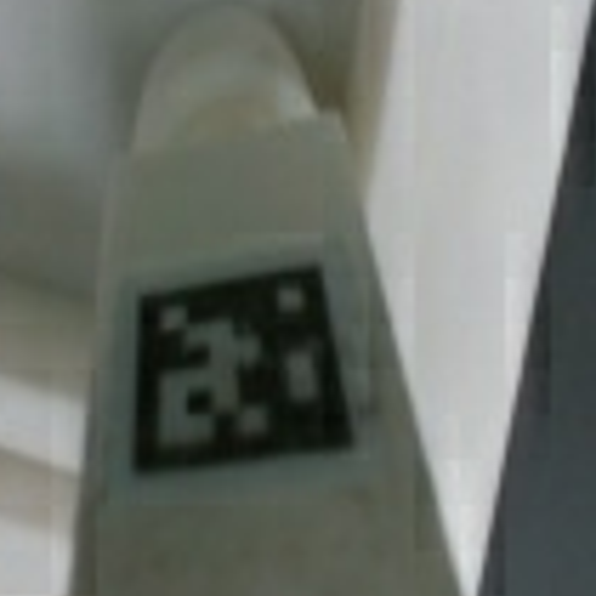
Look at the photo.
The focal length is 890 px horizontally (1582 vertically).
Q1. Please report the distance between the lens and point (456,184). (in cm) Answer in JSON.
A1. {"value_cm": 13.6}

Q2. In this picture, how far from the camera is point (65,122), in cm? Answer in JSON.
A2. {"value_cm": 15.3}

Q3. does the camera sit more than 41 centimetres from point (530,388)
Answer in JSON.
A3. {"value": false}

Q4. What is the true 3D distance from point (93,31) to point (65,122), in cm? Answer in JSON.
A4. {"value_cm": 1.0}

